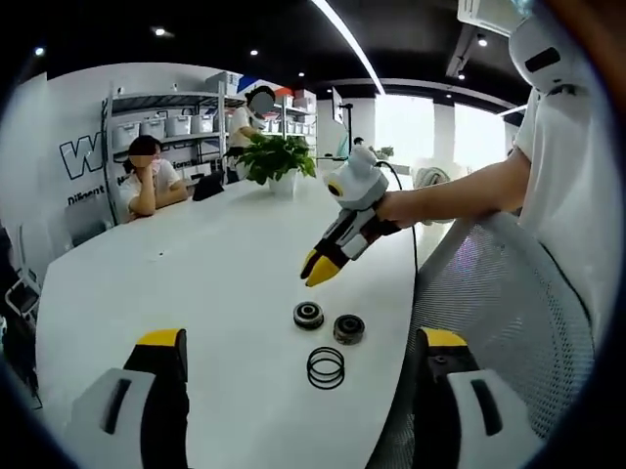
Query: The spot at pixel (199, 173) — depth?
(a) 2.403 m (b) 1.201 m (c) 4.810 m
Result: a
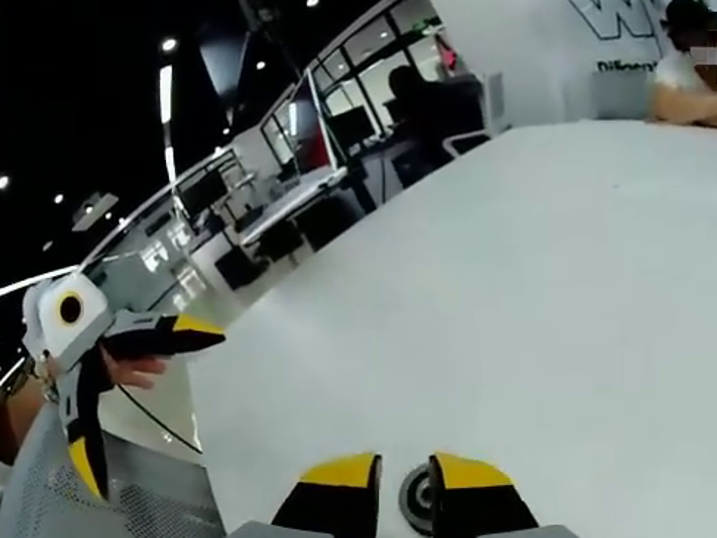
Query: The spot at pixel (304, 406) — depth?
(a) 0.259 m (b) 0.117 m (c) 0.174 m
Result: a
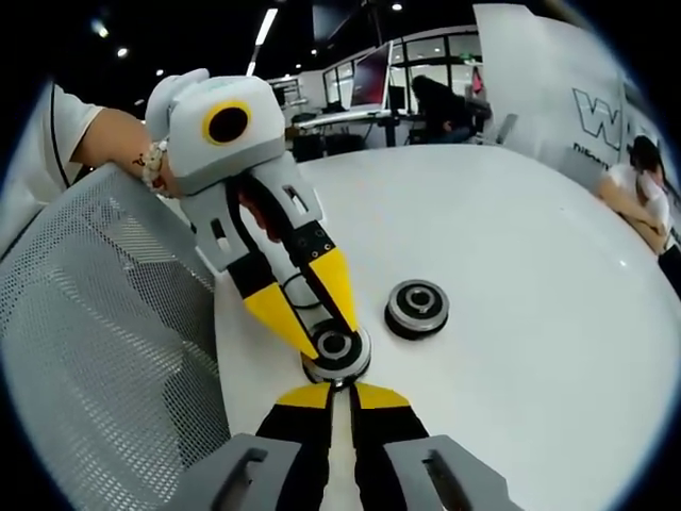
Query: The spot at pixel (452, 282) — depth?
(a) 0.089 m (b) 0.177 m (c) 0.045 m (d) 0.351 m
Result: b
